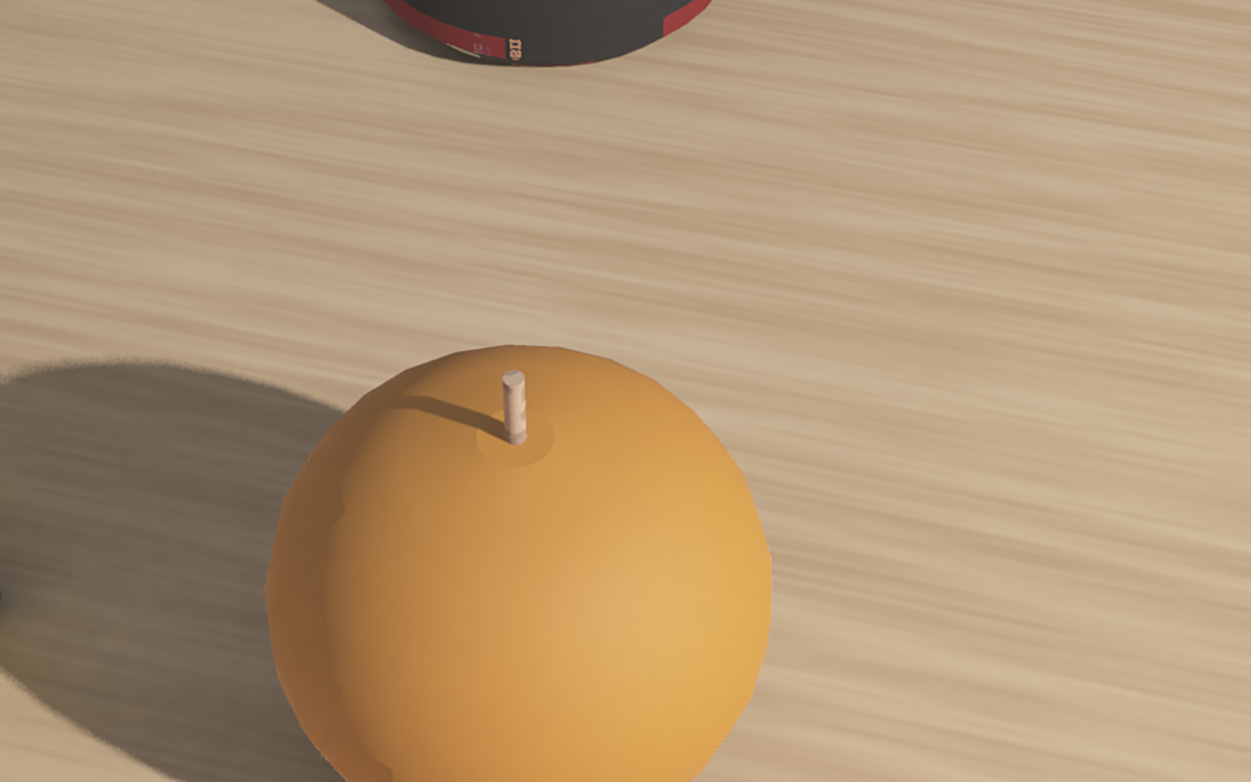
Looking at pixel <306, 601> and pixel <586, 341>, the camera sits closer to pixel <306, 601>.
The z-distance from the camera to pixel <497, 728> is 0.221 m.
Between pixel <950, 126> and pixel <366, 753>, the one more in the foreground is pixel <366, 753>.
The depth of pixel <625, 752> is 0.226 m.
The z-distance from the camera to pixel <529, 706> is 0.220 m.
